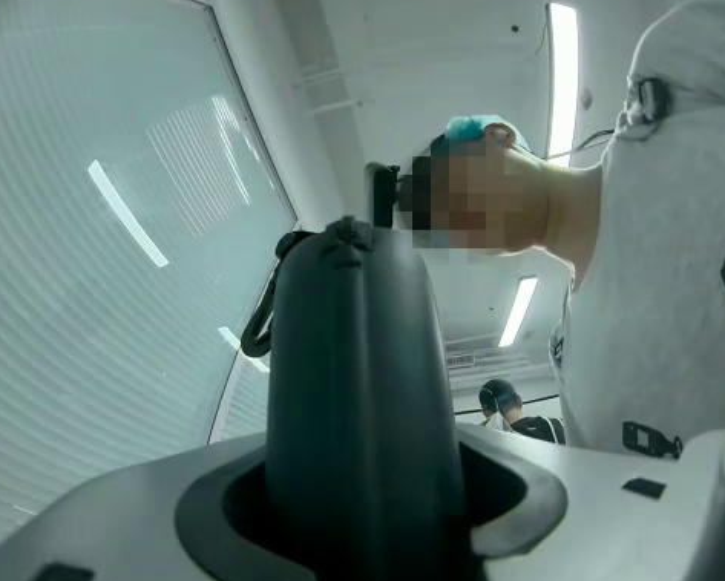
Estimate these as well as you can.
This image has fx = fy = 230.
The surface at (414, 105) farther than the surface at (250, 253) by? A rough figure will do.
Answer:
Approximately 0.8m.
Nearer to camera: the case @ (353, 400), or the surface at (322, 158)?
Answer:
The case @ (353, 400).
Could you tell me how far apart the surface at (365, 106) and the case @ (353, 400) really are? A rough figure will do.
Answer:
Approximately 2.1m.
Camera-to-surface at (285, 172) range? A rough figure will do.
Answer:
Approximately 1.1m.
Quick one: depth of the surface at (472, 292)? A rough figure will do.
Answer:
Approximately 3.0m.
